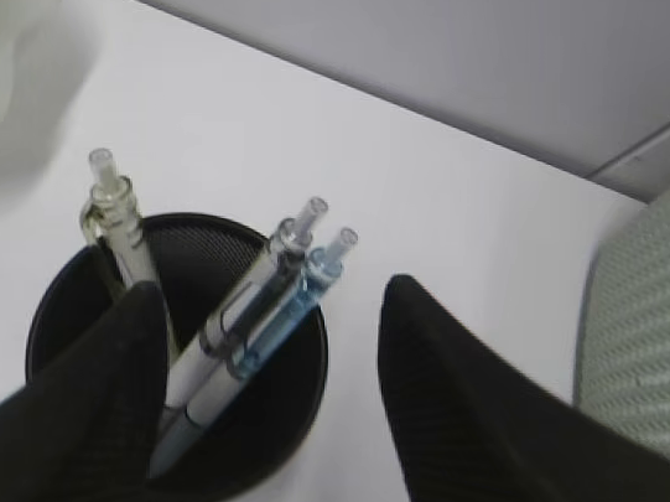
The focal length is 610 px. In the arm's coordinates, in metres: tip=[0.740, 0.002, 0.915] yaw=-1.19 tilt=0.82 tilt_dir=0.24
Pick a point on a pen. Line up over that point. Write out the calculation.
Pen: pixel (323, 267)
Going straight down, the gripper lands at: (237, 367)
Gap right in the picture ≈ 0.020 m
Gap up in the picture ≈ 0.023 m
Picture right, in the arm's axes = (cos(yaw), sin(yaw)) = (cos(-1.19), sin(-1.19)) = (0.372, -0.928)
Picture up, in the arm's axes = (-sin(yaw), cos(yaw)) = (0.928, 0.372)
Move = gap right · picture right + gap up · picture up = 0.020 · (0.372, -0.928) + 0.023 · (0.928, 0.372) = (0.029, -0.010) m
Target = tip + move = (0.740, 0.002) + (0.029, -0.010) = (0.769, -0.008) m
Distance to move = √(0.029² + (-0.010)²) = 0.031 m
Lined up before moving (within 0.02 m)? 0.031 ≥ 0.02, so no
